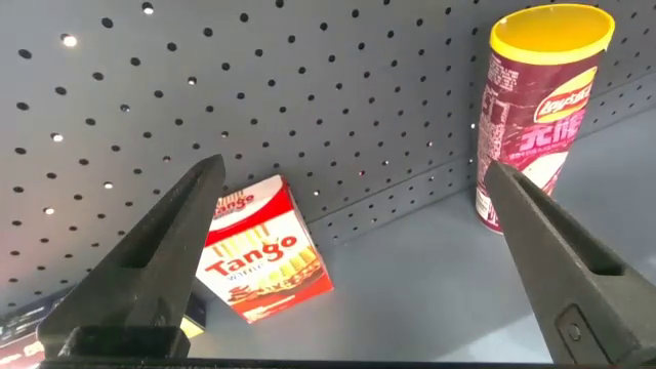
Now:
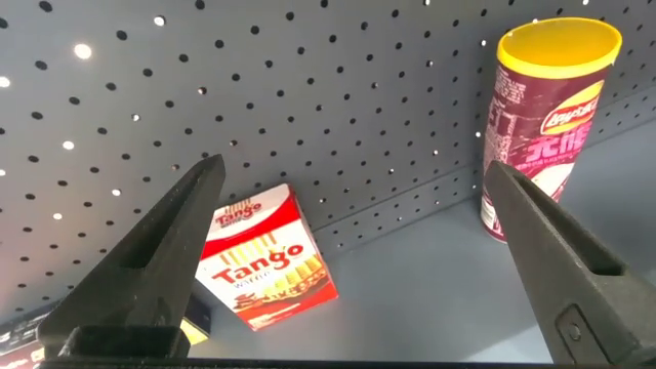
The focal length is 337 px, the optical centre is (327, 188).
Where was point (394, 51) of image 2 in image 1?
[386, 40]
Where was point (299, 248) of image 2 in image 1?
[293, 240]
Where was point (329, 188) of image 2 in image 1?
[323, 179]
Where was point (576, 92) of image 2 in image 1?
[569, 79]
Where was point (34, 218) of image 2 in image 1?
[23, 212]
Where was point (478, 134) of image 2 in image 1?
[472, 126]
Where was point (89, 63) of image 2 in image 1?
[75, 51]
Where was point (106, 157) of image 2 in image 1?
[95, 149]
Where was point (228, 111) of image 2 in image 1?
[218, 101]
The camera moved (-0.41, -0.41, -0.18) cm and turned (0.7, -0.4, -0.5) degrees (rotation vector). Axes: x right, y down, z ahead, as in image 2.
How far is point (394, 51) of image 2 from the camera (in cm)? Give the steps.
Match in image 1: (386, 40)
Lens distortion: small
With the camera's turn undone = (386, 40) rotated by (-0.7, 0.4, 0.5) degrees = (389, 45)
Parallax in y = 45 - 51 = -6 px, too small to triangulate
Estimated depth: about 26.7 cm
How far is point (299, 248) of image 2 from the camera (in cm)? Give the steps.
Match in image 1: (293, 240)
Lens distortion: small
With the camera's turn undone = (293, 240) rotated by (-0.7, 0.4, 0.5) degrees = (295, 244)
Parallax in x = 295 - 299 = -4 px, too small to triangulate
Estimated depth: about 29.2 cm
